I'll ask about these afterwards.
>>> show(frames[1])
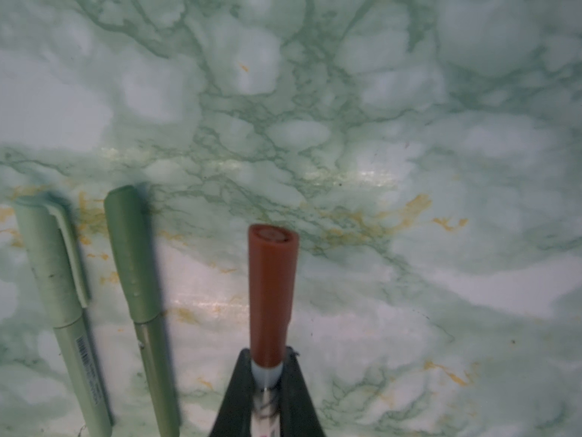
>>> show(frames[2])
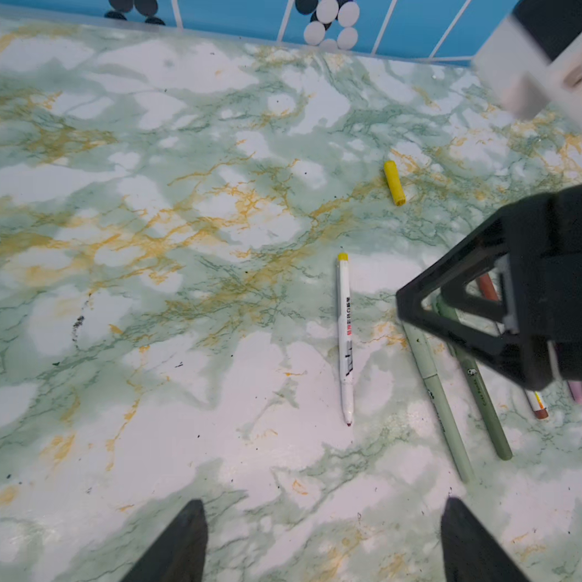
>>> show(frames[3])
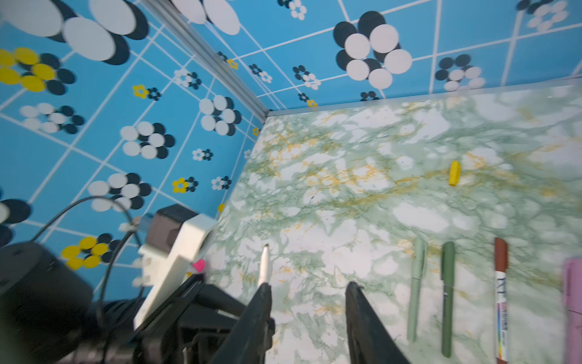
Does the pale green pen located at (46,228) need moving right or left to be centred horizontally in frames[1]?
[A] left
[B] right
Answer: B
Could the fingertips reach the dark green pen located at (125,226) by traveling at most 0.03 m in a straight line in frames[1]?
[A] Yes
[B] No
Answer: B
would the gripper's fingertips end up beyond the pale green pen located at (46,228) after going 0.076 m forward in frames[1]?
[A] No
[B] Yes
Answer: B
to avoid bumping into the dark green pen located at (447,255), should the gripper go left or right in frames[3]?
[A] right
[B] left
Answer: B
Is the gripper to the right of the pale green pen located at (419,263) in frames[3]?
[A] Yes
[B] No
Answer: B
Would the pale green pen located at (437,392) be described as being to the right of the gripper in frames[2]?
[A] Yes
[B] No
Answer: A
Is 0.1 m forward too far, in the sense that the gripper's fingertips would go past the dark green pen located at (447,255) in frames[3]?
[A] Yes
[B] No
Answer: B
